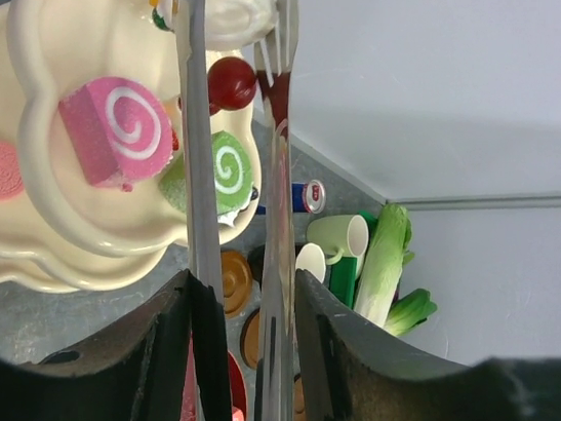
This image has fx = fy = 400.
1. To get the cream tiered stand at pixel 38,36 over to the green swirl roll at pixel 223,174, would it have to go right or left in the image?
right
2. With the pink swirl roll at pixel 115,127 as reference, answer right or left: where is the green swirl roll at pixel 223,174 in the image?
right
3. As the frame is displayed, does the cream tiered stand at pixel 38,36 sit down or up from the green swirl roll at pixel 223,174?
up
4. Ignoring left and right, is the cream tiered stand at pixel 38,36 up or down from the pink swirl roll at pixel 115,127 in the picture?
up
